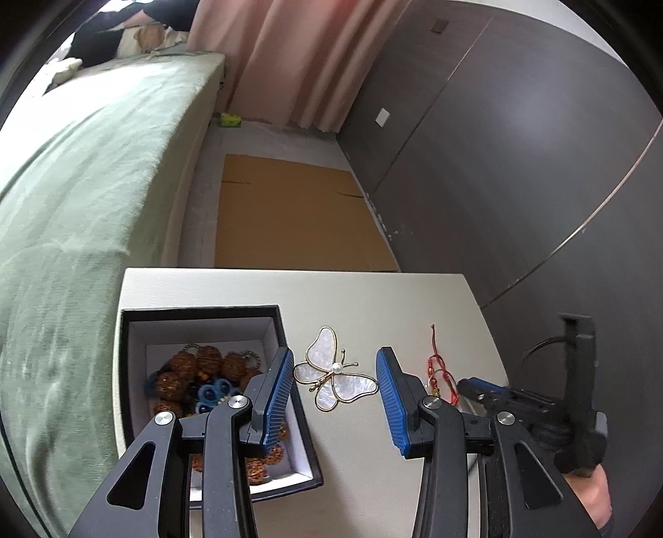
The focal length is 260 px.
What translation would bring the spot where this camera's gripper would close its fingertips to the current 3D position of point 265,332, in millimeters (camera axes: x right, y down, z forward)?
(-49, -3, 47)

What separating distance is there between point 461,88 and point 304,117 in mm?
932

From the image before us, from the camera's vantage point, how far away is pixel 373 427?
0.195 m

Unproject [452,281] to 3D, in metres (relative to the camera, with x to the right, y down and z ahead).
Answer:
(0.173, -0.009, 0.344)

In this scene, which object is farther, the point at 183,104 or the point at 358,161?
the point at 358,161

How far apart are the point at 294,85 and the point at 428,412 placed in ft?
4.919

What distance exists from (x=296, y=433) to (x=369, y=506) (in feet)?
0.355

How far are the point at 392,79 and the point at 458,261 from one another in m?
0.993

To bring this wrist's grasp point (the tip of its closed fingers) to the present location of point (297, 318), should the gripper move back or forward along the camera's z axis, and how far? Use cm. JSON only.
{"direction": "forward", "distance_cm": 9.5}

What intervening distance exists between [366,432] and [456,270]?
0.702m

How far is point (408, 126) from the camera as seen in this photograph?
907 millimetres

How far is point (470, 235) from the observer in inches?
27.66

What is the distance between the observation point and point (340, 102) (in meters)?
1.211

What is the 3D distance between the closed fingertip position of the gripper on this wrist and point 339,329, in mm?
106

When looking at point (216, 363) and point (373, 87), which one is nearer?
point (216, 363)

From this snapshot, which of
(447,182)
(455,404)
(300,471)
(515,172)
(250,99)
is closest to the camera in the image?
(300,471)

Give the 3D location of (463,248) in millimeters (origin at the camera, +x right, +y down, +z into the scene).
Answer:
(411, -125, 733)

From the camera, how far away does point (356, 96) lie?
1.225 meters

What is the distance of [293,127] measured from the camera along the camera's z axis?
1.344m

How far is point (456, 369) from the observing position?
0.863 ft

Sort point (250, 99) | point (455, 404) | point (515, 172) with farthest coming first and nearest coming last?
point (250, 99) > point (515, 172) > point (455, 404)

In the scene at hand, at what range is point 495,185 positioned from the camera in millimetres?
600

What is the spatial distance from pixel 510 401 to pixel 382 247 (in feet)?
2.995

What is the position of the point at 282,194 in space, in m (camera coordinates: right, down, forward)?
(-0.210, -0.381, 0.986)

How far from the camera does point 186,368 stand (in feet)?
0.431

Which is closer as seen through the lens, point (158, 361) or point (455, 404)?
point (158, 361)

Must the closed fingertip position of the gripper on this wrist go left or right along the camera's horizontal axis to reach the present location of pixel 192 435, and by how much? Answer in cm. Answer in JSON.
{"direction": "left", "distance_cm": 4.7}
